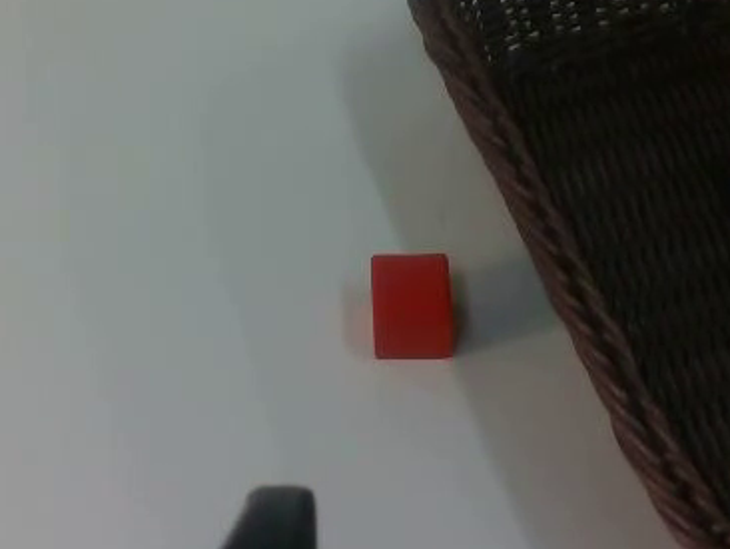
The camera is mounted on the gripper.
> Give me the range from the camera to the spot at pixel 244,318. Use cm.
46.9 cm
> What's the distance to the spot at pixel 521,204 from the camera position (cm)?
41.5 cm
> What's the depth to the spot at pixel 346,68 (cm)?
55.2 cm
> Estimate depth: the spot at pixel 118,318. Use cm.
46.9 cm
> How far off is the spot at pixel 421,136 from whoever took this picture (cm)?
52.6 cm
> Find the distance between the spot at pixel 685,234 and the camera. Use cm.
48.3 cm
